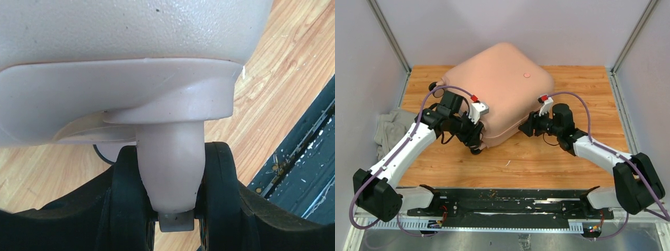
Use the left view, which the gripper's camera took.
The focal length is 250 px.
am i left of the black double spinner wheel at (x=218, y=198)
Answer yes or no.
yes

